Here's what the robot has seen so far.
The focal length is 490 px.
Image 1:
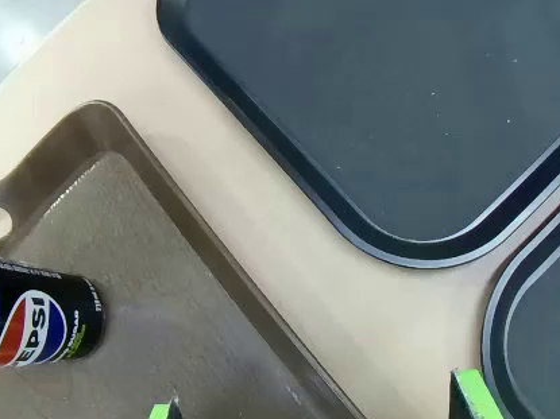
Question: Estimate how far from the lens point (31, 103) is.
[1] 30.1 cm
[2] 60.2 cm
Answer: [1] 30.1 cm

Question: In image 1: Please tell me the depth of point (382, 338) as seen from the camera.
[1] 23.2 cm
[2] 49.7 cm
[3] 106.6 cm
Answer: [1] 23.2 cm

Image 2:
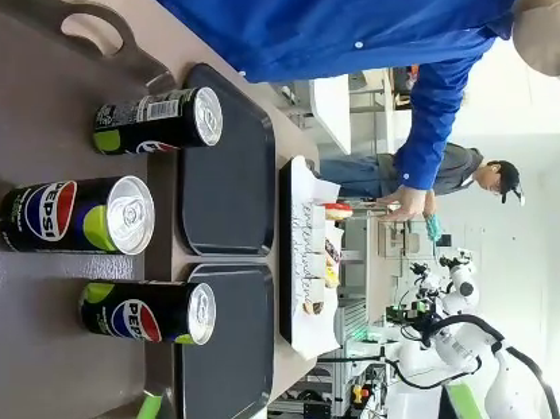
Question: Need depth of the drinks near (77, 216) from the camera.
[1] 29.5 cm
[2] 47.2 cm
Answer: [1] 29.5 cm

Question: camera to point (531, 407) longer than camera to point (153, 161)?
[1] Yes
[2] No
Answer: [1] Yes

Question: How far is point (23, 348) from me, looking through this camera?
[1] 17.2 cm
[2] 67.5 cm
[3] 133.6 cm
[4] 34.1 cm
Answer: [4] 34.1 cm

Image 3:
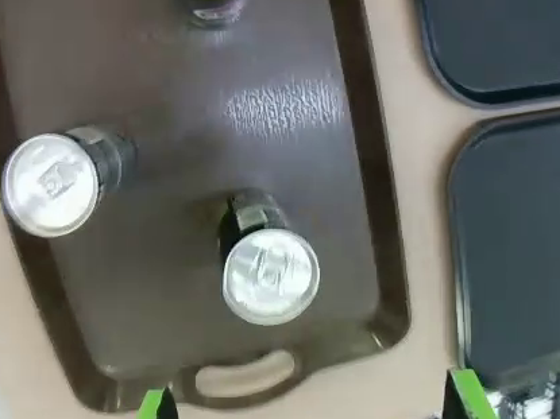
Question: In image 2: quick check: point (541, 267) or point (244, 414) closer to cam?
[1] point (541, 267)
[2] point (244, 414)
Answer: [2] point (244, 414)

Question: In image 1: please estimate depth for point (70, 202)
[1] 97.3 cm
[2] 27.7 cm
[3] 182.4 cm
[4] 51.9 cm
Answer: [2] 27.7 cm

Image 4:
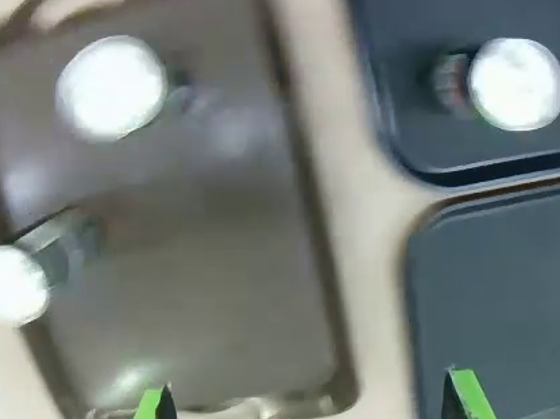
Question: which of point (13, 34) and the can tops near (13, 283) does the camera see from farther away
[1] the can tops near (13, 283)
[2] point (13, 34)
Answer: [2] point (13, 34)

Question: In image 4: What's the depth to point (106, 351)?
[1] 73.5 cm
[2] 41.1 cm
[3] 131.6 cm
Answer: [2] 41.1 cm

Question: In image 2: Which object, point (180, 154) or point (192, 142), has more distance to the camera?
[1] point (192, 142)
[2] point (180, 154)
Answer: [2] point (180, 154)

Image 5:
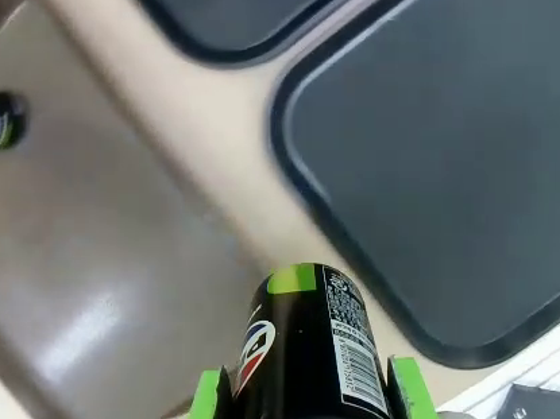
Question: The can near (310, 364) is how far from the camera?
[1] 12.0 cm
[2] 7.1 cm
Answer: [1] 12.0 cm

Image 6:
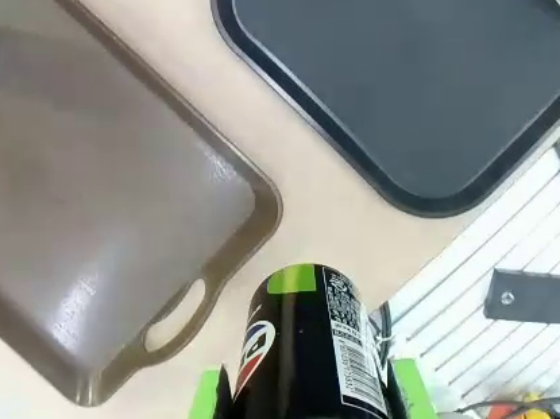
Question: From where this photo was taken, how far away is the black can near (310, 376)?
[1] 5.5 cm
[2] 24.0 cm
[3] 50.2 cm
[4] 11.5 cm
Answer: [4] 11.5 cm

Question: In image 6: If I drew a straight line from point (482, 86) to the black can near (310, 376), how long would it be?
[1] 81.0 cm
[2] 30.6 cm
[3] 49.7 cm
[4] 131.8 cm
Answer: [2] 30.6 cm

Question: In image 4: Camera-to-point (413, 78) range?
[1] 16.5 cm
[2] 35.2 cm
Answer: [2] 35.2 cm

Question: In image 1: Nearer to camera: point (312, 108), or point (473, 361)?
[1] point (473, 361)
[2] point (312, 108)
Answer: [1] point (473, 361)

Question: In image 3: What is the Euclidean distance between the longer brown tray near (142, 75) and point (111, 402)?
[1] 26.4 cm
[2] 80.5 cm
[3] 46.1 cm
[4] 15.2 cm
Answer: [1] 26.4 cm

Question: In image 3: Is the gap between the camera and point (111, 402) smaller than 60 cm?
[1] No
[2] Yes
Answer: [2] Yes

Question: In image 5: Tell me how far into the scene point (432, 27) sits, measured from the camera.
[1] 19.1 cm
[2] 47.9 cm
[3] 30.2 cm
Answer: [3] 30.2 cm

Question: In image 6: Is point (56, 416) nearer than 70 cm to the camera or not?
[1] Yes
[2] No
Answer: [1] Yes

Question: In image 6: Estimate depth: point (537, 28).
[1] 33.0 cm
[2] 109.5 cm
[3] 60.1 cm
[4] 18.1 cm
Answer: [1] 33.0 cm

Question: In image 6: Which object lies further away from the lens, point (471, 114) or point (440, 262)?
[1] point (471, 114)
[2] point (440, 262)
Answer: [2] point (440, 262)

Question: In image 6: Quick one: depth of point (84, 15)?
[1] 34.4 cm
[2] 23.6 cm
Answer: [1] 34.4 cm

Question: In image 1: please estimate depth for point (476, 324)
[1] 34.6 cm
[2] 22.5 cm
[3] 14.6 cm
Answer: [2] 22.5 cm

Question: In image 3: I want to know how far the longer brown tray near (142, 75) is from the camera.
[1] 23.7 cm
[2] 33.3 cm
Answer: [2] 33.3 cm

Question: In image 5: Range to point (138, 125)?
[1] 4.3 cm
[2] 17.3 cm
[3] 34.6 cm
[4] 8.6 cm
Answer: [3] 34.6 cm

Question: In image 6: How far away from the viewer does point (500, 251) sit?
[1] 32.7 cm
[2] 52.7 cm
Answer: [2] 52.7 cm

